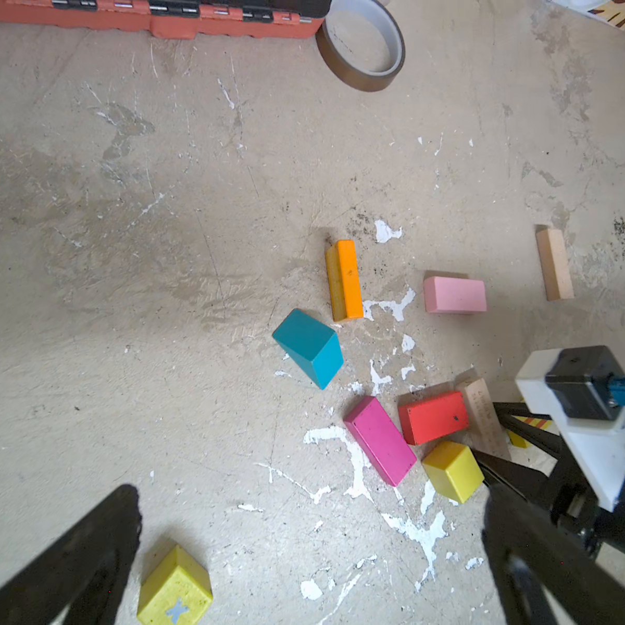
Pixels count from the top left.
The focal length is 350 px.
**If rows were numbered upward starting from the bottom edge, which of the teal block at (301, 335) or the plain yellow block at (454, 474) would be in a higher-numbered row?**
the teal block

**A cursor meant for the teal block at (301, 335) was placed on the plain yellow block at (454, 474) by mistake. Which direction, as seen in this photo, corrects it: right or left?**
left

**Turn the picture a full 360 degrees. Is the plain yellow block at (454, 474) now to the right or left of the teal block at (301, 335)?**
right

